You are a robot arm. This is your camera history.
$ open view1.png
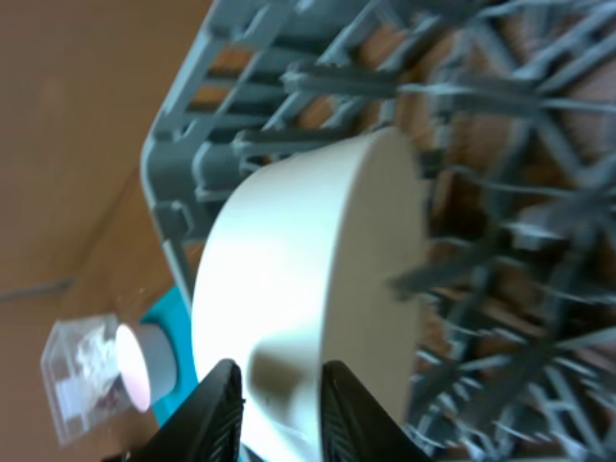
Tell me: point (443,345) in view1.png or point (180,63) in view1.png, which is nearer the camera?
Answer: Point (443,345) in view1.png.
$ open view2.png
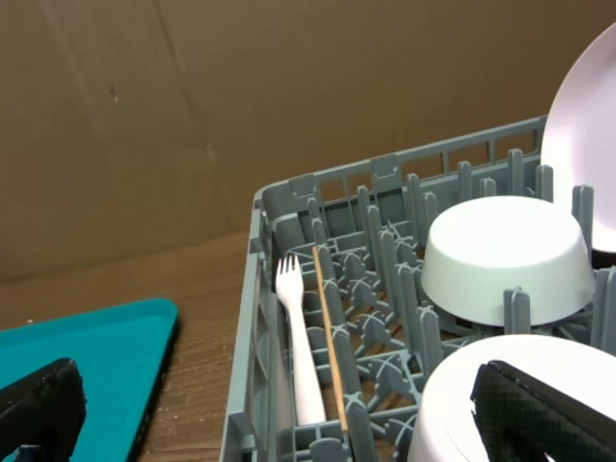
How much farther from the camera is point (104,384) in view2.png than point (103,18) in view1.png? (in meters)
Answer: 0.073 metres.
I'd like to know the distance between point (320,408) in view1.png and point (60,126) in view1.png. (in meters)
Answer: 0.445 metres.
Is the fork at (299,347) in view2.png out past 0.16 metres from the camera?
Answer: Yes.
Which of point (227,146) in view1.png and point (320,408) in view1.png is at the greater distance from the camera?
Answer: Point (227,146) in view1.png.
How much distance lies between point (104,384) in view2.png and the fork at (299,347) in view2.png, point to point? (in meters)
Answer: 0.207 metres.
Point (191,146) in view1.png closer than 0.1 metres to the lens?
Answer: No.
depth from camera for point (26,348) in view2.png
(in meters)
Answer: 0.478 metres.
